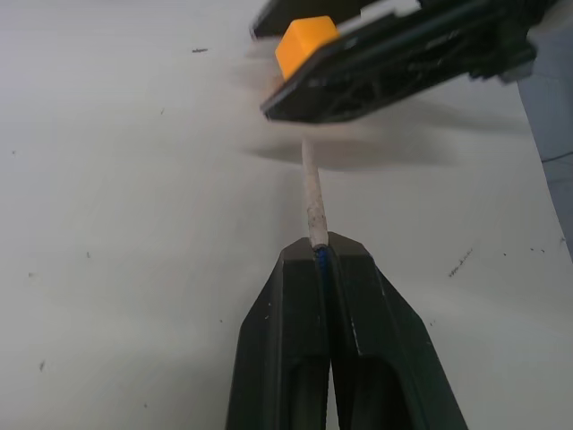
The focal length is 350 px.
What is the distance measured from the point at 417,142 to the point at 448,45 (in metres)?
0.05

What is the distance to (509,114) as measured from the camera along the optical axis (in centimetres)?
17.1

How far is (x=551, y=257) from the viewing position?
5.12 inches

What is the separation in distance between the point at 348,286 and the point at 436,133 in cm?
11.9

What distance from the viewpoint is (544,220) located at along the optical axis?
139 millimetres

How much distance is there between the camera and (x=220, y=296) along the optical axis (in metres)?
0.11

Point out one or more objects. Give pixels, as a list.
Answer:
- lace (312,202)

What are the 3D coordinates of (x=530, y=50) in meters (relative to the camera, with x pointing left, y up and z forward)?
(-0.074, 0.049, 0.105)

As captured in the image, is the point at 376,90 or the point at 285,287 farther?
the point at 376,90

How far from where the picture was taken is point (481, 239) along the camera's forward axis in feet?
0.43

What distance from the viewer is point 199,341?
106mm

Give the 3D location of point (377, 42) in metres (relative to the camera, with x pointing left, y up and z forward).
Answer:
(-0.027, 0.051, 0.105)

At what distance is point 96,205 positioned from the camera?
131mm

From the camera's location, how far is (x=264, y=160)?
5.65 inches

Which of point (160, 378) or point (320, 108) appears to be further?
point (320, 108)

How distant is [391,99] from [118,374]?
124mm

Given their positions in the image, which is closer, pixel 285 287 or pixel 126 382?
pixel 285 287
